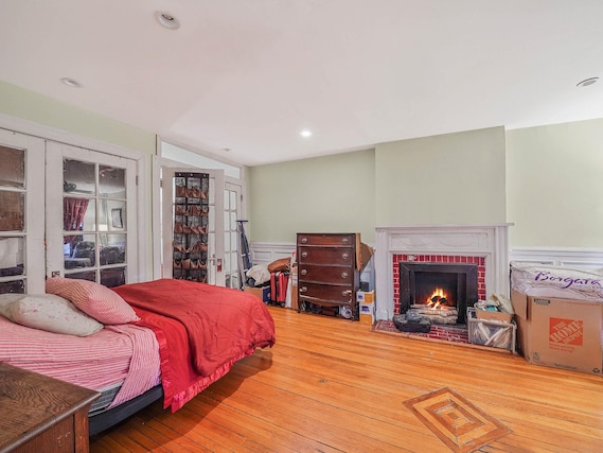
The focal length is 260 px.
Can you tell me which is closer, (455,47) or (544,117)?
(455,47)

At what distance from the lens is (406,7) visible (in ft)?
4.81

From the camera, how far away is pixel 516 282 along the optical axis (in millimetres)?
2682

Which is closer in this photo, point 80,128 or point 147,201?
point 80,128

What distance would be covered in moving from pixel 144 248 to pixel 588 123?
550 centimetres

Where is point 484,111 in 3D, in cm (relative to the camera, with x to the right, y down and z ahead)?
(196, -122, 271)

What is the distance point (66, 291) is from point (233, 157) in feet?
10.6

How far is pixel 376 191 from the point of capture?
3754 millimetres

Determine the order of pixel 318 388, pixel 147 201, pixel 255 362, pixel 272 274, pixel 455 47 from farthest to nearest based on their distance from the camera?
1. pixel 272 274
2. pixel 147 201
3. pixel 255 362
4. pixel 318 388
5. pixel 455 47

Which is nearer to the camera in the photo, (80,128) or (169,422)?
(169,422)

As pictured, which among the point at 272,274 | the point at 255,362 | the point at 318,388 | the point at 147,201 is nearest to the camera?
the point at 318,388

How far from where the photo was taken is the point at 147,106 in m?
2.70

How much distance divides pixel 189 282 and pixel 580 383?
3.63 metres

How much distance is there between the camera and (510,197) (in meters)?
3.29

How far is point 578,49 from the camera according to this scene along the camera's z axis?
69.3 inches

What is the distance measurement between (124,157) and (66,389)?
2.90m

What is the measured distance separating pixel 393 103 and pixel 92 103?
296 centimetres

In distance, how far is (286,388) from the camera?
7.00 feet

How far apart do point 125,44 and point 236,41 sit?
0.75m

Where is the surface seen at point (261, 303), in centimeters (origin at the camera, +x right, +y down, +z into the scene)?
(-38, 74, 251)

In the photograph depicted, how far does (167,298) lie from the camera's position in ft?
7.40

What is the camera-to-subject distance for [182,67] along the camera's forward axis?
2048mm

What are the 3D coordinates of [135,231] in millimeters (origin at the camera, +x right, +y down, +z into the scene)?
(-1979, 63, 3224)
